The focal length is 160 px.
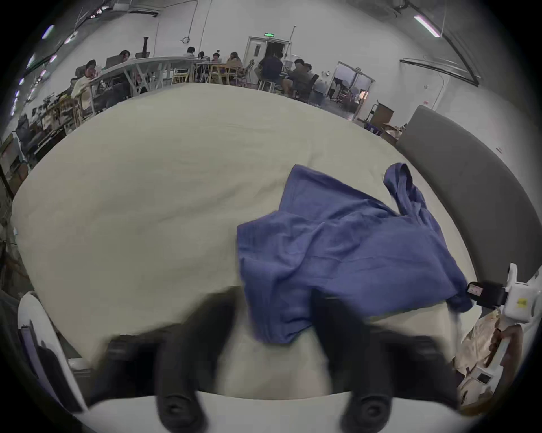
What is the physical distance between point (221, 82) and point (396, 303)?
16.822ft

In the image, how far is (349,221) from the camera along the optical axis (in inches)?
9.14

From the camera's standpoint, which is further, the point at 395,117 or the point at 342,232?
the point at 395,117

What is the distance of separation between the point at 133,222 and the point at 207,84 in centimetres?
132.1

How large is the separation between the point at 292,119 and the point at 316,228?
1.822 feet

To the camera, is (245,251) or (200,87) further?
(200,87)

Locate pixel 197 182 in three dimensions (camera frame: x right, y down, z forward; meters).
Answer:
(-0.115, -0.054, 0.229)

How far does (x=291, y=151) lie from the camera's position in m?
0.365

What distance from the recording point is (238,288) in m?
0.153

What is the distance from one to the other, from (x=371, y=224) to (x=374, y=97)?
802.8 cm

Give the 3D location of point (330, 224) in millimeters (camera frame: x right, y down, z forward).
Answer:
(86, 11, 224)

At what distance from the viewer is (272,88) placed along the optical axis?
121.64 inches

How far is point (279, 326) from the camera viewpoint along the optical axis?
138 millimetres

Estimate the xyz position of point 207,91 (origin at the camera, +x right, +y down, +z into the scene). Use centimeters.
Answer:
(-38.6, -75.8, 72.2)

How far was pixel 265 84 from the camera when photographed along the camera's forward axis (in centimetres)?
301.8

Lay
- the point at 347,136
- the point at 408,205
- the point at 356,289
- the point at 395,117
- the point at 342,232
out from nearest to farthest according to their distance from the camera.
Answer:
the point at 356,289 → the point at 342,232 → the point at 408,205 → the point at 347,136 → the point at 395,117

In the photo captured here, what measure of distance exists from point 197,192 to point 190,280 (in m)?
0.126

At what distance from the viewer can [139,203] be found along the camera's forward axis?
17.8 cm

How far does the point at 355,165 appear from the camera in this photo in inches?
16.87

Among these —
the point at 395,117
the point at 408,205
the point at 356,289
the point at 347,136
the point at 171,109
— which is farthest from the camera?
the point at 395,117

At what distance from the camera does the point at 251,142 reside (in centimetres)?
34.9

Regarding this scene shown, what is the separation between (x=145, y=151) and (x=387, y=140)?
5119 millimetres

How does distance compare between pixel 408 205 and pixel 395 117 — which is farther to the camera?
pixel 395 117
